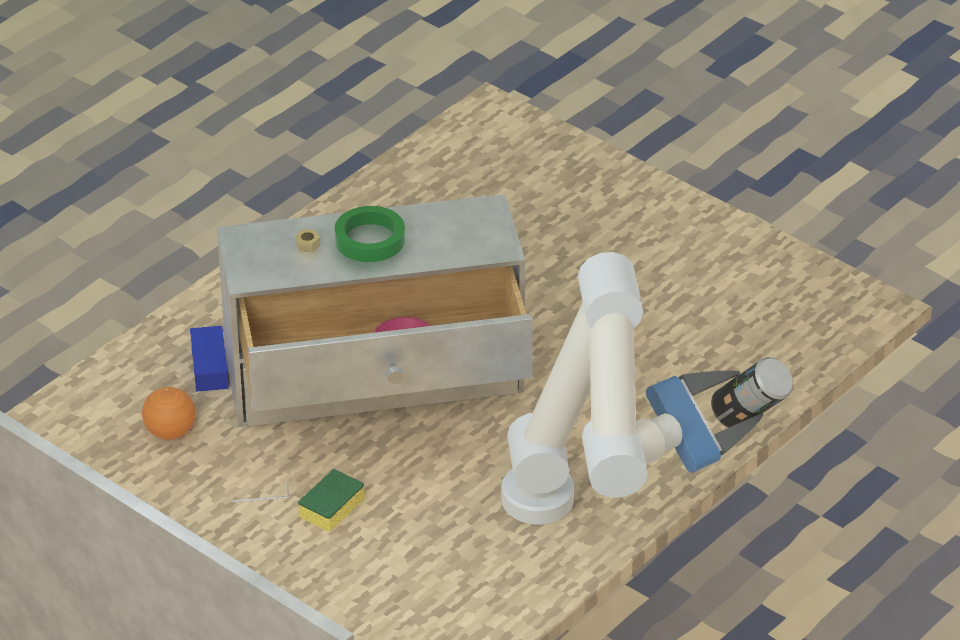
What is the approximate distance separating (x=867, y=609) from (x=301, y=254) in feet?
4.63

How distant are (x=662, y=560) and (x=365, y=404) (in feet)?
3.38

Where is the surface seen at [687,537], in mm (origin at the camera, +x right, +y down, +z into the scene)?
(372, 390, 5923)

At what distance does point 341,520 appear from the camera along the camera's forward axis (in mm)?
4865

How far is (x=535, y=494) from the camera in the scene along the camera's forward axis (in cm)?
484.6

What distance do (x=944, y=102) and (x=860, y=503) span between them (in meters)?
1.25

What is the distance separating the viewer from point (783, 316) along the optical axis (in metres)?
5.22

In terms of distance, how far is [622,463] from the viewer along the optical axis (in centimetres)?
457.5

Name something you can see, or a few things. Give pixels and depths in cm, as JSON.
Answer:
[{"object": "block", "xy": [209, 358], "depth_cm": 509.6}, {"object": "can", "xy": [752, 392], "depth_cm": 475.5}]

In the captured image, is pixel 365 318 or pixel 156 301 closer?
pixel 365 318

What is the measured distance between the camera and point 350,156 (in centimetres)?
678.6

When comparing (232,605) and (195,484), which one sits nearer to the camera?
(232,605)

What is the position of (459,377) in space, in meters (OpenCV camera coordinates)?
(-0.030, 0.085, 4.876)

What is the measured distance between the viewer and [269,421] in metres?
5.01

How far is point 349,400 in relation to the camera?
5.02m

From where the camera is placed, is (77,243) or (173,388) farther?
(77,243)

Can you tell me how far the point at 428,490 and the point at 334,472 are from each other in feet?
0.47

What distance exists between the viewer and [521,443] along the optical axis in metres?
4.80
